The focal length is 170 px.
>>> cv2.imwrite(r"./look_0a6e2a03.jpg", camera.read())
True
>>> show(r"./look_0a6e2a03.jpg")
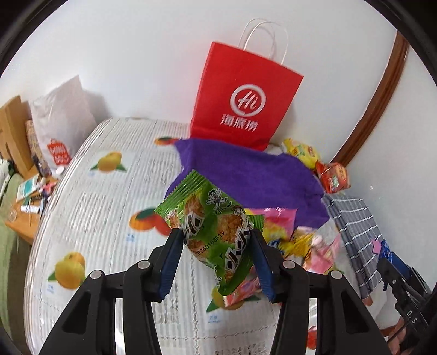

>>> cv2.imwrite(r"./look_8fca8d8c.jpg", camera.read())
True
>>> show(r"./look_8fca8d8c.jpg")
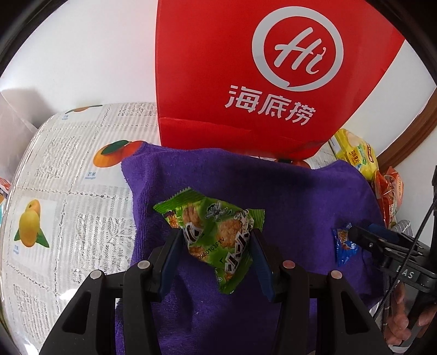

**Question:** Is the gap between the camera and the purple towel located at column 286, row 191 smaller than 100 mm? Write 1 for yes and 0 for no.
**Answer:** 0

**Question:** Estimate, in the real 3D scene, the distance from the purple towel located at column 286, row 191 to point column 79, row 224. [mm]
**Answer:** Looks like 240 mm.

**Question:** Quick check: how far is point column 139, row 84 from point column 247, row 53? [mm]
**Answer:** Around 199 mm.

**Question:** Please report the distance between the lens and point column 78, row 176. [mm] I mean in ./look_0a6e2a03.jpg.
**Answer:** 264 mm.

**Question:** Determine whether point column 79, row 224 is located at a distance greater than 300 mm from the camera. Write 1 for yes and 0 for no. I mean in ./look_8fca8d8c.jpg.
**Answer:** 0

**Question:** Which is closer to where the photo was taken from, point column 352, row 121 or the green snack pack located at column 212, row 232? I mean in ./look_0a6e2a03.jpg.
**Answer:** That's the green snack pack located at column 212, row 232.

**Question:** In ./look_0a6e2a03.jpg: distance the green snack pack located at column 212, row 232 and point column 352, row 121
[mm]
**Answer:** Approximately 790 mm.

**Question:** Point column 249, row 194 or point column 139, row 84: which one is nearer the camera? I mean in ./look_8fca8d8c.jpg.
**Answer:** Point column 249, row 194, I think.

